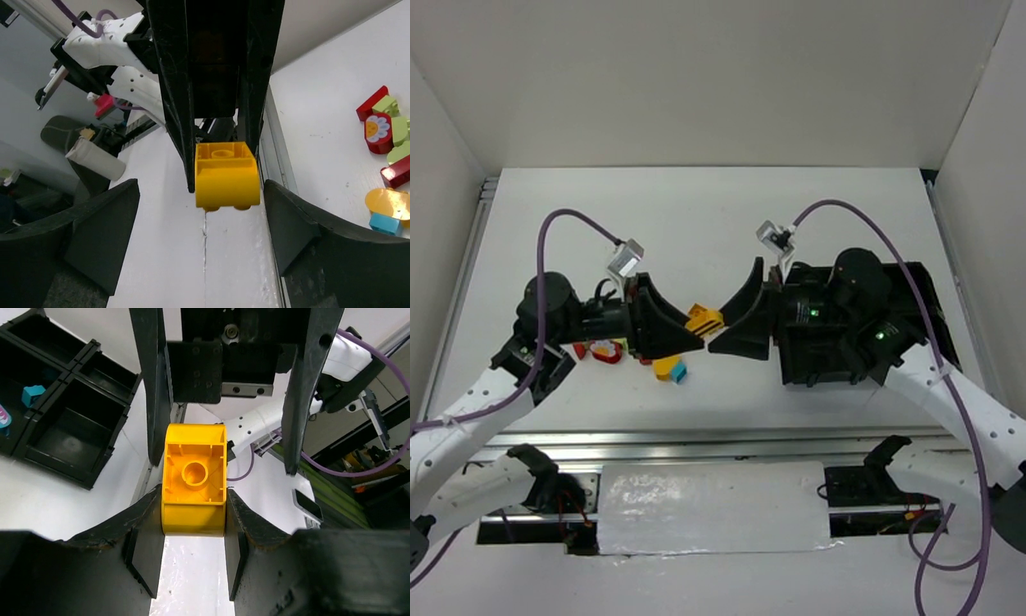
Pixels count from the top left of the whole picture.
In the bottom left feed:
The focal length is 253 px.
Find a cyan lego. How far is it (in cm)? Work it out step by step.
Position in the image: (32, 395)
Endpoints: (23, 401), (38, 385)
Size in pixels = sqrt((38 - 23)^2 + (401 - 385)^2) = 22 px
Physical size ≈ 3.9 cm
Depth = focal length * physical size / size in pixels = 253 * 3.9 / 22 = 44.8 cm
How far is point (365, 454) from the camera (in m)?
4.387
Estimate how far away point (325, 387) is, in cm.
45.9
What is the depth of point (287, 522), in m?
0.774
